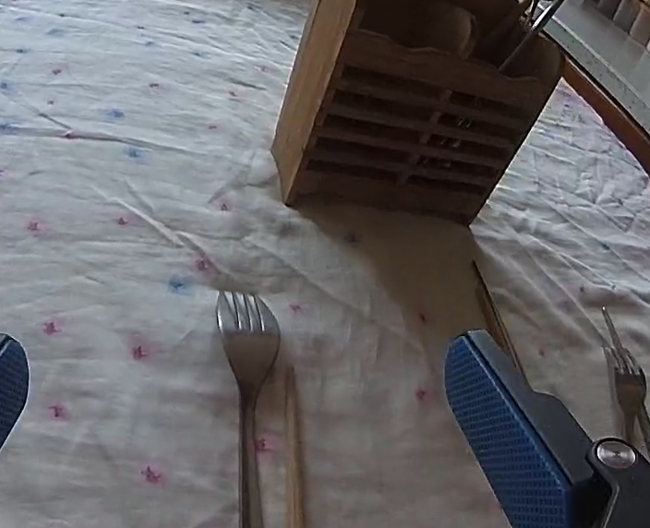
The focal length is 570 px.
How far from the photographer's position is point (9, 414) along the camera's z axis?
95 mm

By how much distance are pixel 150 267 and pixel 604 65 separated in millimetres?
724

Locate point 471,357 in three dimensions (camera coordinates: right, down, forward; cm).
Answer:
(3.0, 1.9, 11.1)

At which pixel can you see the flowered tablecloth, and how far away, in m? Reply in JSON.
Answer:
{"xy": [1, 149], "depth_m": 0.284}

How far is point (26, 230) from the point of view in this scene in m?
0.255

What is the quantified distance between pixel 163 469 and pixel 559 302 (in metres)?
0.283

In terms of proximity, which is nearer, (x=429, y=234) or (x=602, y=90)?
(x=429, y=234)

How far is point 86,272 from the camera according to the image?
25.3 cm

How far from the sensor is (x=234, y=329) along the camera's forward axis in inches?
9.89

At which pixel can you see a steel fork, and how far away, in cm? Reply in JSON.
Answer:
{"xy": [248, 451], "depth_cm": 22.5}

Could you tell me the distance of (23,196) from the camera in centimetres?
26.7

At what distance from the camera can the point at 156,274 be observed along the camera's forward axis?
270mm

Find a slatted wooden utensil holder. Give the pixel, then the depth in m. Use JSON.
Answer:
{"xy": [405, 111], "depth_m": 0.313}

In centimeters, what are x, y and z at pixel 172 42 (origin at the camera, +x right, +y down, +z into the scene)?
(-12.4, -18.2, 43.3)

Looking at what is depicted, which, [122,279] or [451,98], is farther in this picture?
[451,98]

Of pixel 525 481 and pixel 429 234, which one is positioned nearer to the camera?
pixel 525 481

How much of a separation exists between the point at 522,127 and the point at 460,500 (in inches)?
8.87

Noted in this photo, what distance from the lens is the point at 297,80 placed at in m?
0.335

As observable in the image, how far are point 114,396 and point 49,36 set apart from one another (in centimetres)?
31.4

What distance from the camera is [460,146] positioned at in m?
0.344
